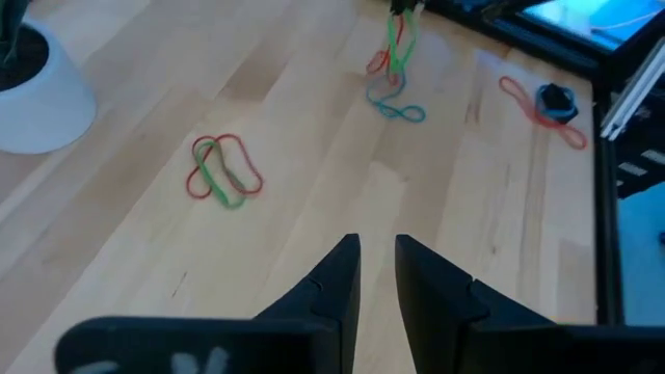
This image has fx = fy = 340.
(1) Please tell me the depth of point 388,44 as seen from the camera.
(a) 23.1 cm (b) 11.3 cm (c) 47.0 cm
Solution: c
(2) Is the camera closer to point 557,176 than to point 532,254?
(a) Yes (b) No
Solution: b
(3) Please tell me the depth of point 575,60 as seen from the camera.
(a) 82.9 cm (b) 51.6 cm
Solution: b
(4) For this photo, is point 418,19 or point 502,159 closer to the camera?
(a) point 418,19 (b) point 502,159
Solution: b
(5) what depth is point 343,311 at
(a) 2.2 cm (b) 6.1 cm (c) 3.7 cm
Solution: b
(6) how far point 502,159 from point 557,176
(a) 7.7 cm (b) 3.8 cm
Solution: a
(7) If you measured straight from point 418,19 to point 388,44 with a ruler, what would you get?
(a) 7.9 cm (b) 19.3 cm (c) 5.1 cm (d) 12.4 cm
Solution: a
